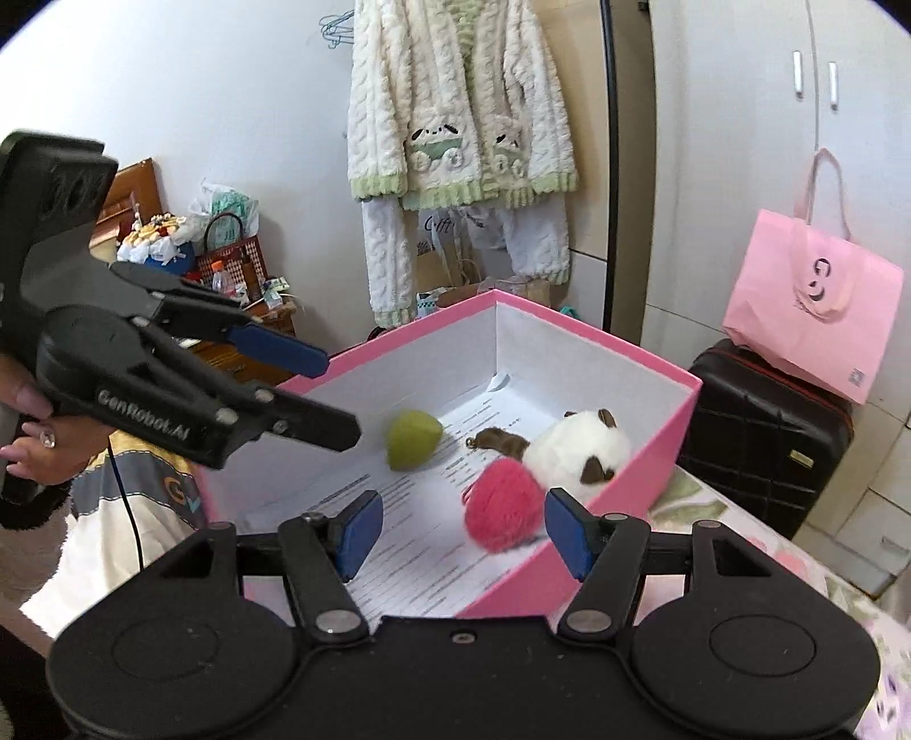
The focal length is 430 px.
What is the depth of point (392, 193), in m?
0.806
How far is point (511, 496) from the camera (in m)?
0.272
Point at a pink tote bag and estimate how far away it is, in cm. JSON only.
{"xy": [814, 301], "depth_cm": 52.2}
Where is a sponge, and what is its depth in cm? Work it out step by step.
Location: (413, 438)
Opposite edges: (394, 470), (426, 413)
Size in pixels = sqrt((426 - 394)^2 + (470 - 413)^2) = 65 px
Real size: about 5.5 cm
Distance from the camera = focal length * real size / size in pixels = 430 * 5.5 / 65 = 36.4 cm
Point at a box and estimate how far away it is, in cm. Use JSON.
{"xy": [498, 358], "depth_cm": 41.5}
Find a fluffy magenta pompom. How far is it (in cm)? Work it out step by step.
Location: (504, 504)
Opposite edges: (474, 540), (532, 476)
Size in pixels = sqrt((532 - 474)^2 + (540 - 476)^2) = 86 px
Real size: about 5.9 cm
Distance from the camera = focal length * real size / size in pixels = 430 * 5.9 / 86 = 29.5 cm
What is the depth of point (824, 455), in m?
0.518
